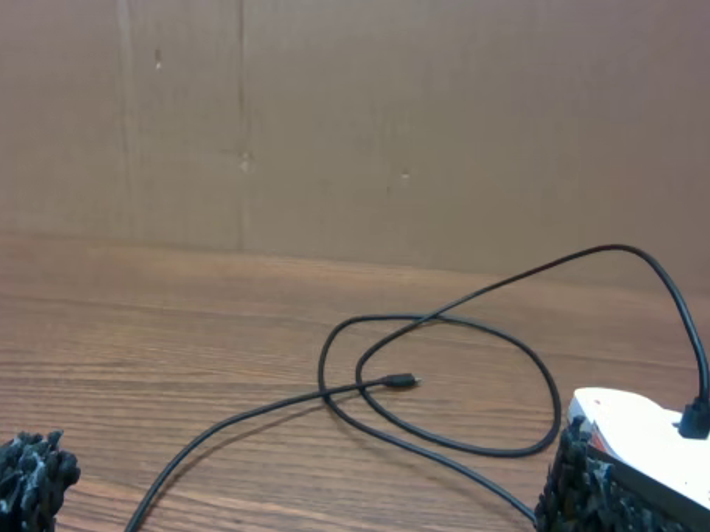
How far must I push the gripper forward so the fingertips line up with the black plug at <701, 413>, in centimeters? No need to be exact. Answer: 15
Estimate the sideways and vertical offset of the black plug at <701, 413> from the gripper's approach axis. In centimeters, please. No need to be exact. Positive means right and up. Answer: [21, -11]
